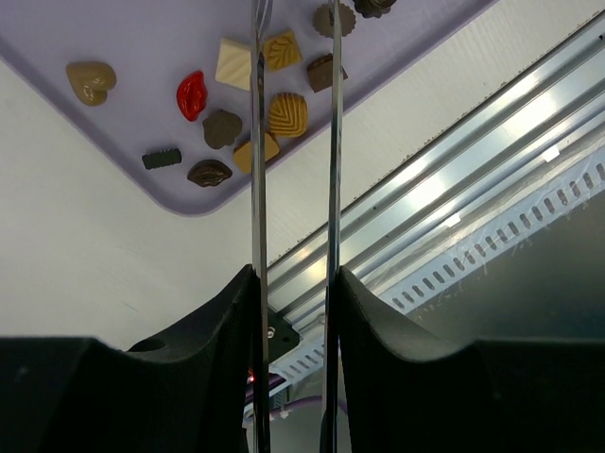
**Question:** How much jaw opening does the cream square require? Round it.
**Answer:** Best guess: 2 cm.

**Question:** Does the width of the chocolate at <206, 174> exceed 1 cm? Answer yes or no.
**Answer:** yes

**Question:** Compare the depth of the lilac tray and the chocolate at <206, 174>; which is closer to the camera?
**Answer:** I'd say the lilac tray.

